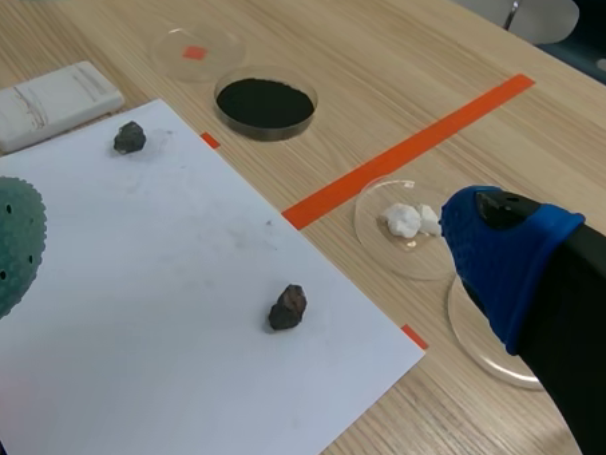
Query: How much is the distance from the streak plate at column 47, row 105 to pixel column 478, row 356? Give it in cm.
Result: 37.1
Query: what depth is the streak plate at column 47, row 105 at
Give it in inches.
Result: 16.2
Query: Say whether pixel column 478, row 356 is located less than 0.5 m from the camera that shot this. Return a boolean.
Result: true
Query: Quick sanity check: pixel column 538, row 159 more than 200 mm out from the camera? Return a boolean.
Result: true
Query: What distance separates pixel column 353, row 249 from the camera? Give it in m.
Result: 0.374
